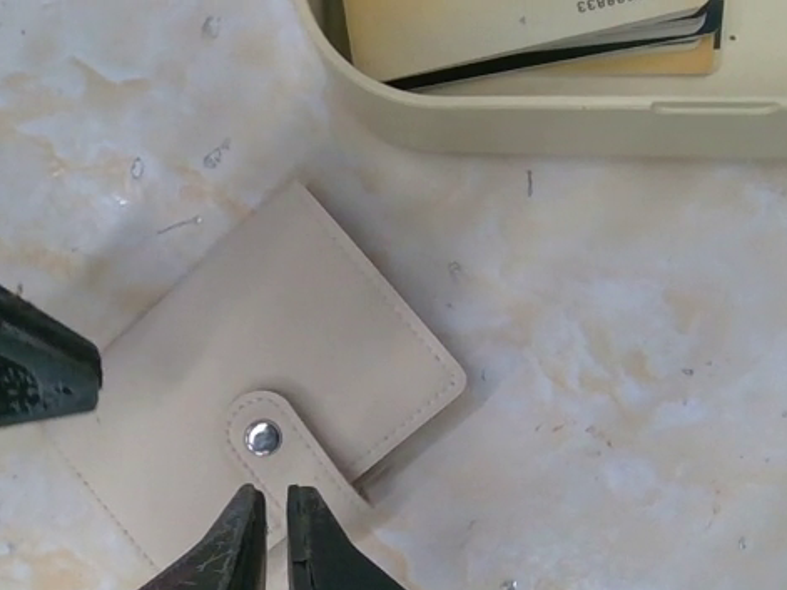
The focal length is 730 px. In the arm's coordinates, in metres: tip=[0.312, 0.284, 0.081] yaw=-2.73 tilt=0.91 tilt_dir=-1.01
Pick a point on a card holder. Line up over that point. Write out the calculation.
Card holder: pixel (279, 370)
Going straight down, the gripper lands at: (321, 475)
Offset right in the picture: about -0.012 m
Offset up in the picture: about 0.032 m
Picture right, in the arm's axes = (cos(yaw), sin(yaw)) = (cos(-2.73), sin(-2.73)) = (-0.916, -0.400)
Picture up, in the arm's axes = (-sin(yaw), cos(yaw)) = (0.400, -0.916)
Move = offset right * picture right + offset up * picture up = -0.012 * (-0.916, -0.400) + 0.032 * (0.400, -0.916) = (0.024, -0.025) m
New position = tip + move = (0.312, 0.284) + (0.024, -0.025) = (0.336, 0.259) m
Distance to move = sqrt(0.024^2 + (-0.025)^2) = 0.035 m
Already lined up (within 0.02 m)? 0.035 >= 0.02, so no
